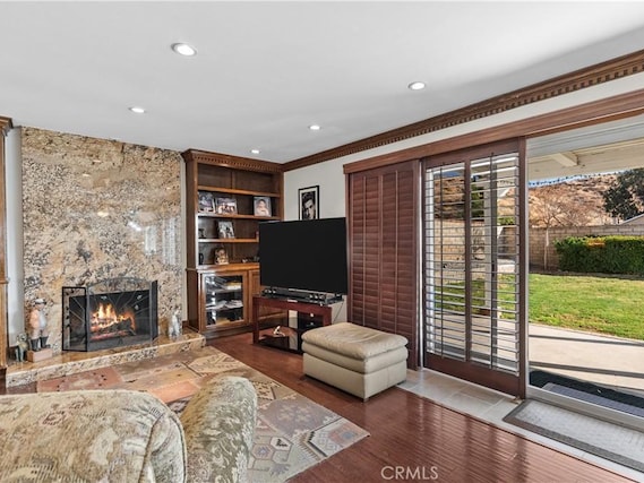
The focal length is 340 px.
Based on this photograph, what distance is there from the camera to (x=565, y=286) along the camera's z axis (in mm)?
3203

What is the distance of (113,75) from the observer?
2.36 metres

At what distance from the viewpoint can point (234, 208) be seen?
5.01 metres

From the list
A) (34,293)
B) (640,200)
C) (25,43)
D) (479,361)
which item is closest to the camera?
(25,43)

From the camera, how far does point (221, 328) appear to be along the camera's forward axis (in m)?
4.63

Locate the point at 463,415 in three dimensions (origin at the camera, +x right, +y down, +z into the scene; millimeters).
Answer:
(1065, 1310, 2550)

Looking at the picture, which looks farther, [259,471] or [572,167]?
[572,167]

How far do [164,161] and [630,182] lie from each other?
4.74m

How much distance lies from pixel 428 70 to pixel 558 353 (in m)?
3.01

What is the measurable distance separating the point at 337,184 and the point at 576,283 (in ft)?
8.89

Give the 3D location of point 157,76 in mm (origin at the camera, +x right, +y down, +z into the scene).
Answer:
(-1139, -1149, 2373)

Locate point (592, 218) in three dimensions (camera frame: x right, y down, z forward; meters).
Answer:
(2.26, -0.19, 2.82)

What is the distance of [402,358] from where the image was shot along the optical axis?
308 cm

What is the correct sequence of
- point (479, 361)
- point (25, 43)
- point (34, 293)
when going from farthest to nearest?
point (34, 293)
point (479, 361)
point (25, 43)

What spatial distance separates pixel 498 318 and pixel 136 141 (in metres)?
4.30

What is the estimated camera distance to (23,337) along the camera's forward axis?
3488 mm

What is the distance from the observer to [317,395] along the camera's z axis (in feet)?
9.62

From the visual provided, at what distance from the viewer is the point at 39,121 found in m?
3.34

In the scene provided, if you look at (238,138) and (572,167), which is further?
(238,138)

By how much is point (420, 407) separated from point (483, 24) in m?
2.63

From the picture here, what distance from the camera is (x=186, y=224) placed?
466cm

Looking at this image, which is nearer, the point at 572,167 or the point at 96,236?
the point at 572,167

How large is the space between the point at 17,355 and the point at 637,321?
222 inches
